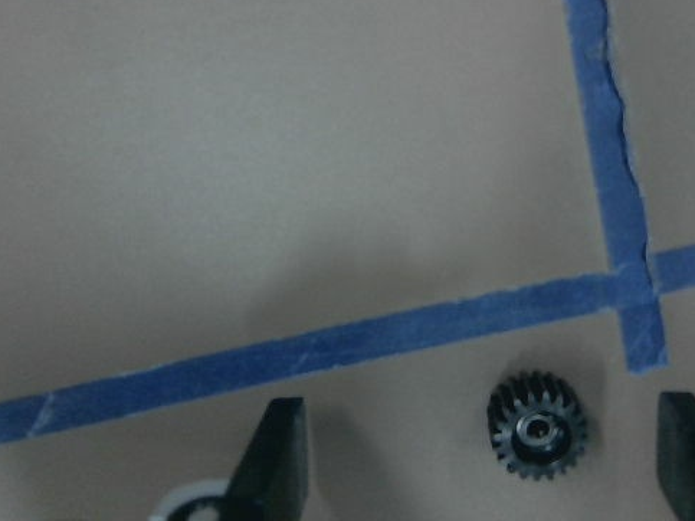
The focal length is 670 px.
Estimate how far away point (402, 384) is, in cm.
15.5
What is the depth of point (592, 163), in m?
0.15
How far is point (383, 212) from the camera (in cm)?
14.9
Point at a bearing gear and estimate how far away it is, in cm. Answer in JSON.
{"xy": [535, 420], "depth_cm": 15.3}
